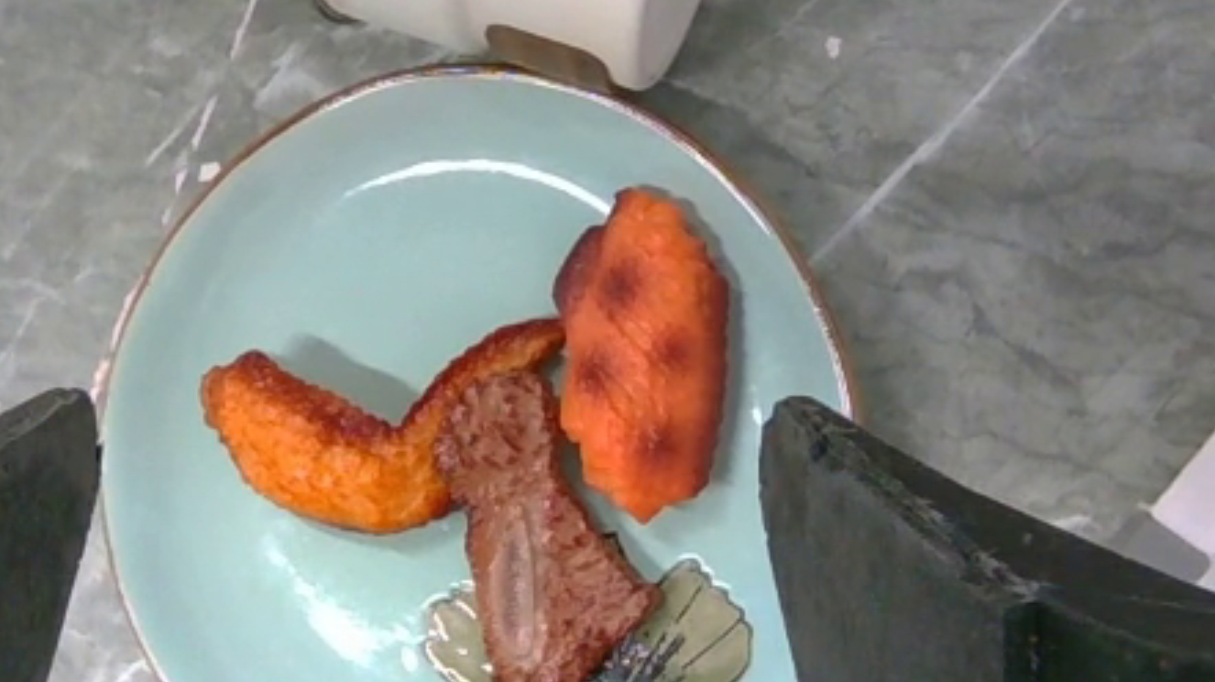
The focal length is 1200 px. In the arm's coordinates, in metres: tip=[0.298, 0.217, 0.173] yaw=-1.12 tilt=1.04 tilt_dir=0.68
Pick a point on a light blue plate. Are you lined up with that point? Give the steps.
Light blue plate: pixel (380, 235)
Going straight down, the gripper lands at: (662, 422)
Error right in the picture: about -0.078 m
Error up in the picture: about 0.050 m
Picture right, in the arm's axes = (cos(yaw), sin(yaw)) = (cos(-1.12), sin(-1.12)) = (0.436, -0.900)
Picture up, in the arm's axes = (-sin(yaw), cos(yaw)) = (0.900, 0.436)
Move = error right * picture right + error up * picture up = -0.078 * (0.436, -0.900) + 0.050 * (0.900, 0.436) = (0.011, 0.092) m
Goal = tip + move = (0.298, 0.217) + (0.011, 0.092) = (0.309, 0.309) m
Length of the move = sqrt(0.011^2 + 0.092^2) = 0.093 m
Lined up (within 0.02 m)? 0.093 >= 0.02, so no
